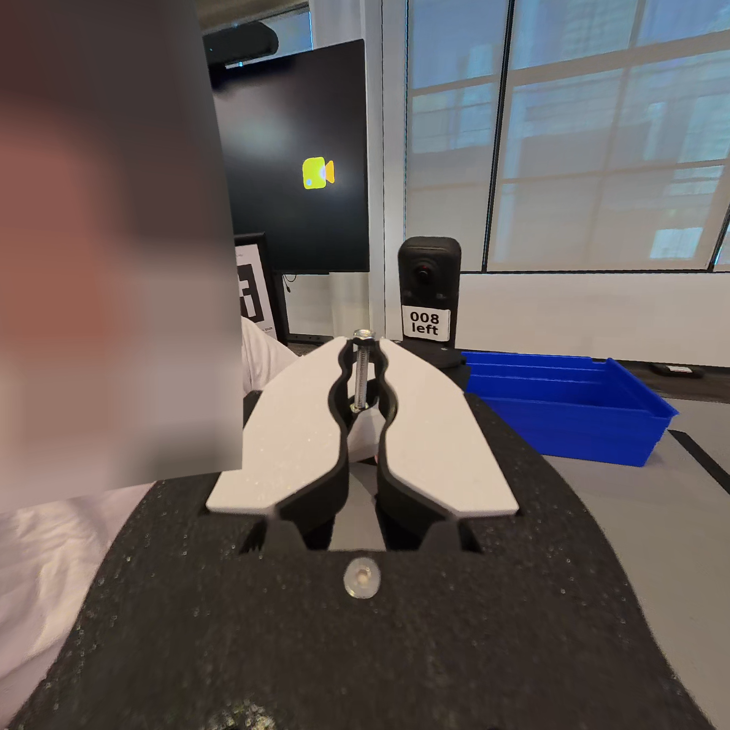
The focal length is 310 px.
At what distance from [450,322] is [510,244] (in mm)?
2792

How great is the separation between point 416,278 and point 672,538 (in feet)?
1.424

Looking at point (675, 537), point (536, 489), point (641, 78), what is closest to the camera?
point (536, 489)

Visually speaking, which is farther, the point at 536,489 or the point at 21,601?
the point at 21,601

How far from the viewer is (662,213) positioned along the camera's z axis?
2.223 meters

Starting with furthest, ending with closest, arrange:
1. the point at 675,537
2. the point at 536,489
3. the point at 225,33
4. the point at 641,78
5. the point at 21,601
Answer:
the point at 641,78, the point at 225,33, the point at 675,537, the point at 21,601, the point at 536,489

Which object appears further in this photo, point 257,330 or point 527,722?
point 257,330

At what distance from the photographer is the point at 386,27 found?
88.78 inches

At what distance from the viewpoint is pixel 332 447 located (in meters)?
0.076

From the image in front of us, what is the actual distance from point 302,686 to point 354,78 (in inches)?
73.44

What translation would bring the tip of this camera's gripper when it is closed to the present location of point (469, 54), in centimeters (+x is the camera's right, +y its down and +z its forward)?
(76.4, -225.0, 208.9)

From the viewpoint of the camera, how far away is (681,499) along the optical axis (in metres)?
0.406

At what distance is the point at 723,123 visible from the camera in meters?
1.973

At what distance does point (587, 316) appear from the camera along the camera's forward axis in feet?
8.334

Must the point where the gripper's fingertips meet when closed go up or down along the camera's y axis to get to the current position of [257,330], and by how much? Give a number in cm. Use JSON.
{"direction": "up", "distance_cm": 4.1}

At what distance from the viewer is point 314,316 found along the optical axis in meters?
3.322

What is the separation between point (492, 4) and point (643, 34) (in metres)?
0.979

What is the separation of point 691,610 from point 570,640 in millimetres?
420

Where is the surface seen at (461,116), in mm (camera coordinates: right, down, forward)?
(751, -1929, 2378)

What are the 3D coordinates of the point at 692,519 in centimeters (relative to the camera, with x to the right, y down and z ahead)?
(40.4, 19.1, 37.8)

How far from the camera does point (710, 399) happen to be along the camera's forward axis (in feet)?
6.739

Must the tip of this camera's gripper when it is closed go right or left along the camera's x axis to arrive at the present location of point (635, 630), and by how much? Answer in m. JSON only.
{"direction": "right", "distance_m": 0.042}

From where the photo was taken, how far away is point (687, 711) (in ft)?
0.132

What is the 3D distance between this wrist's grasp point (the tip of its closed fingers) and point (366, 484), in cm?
37.0

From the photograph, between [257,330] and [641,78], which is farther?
[641,78]

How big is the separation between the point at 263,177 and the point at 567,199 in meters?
2.247

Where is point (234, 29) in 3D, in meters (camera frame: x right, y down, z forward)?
(-0.569, -1.464, 1.335)
